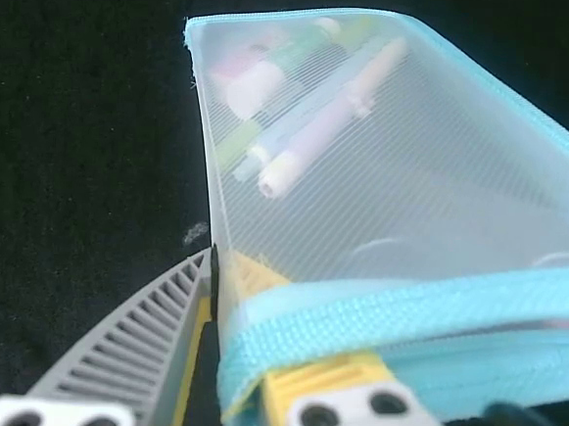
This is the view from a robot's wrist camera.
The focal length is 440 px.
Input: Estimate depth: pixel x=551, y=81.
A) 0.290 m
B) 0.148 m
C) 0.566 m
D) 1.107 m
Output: A)
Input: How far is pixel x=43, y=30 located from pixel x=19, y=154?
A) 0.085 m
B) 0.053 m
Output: A)
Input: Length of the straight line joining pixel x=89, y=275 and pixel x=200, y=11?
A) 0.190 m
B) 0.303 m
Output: A)
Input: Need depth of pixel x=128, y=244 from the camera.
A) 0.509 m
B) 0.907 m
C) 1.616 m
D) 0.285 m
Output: D)
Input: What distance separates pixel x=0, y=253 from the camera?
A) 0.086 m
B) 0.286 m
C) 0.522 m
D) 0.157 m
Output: B)
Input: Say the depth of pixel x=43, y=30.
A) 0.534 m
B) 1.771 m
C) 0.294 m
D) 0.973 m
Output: C)
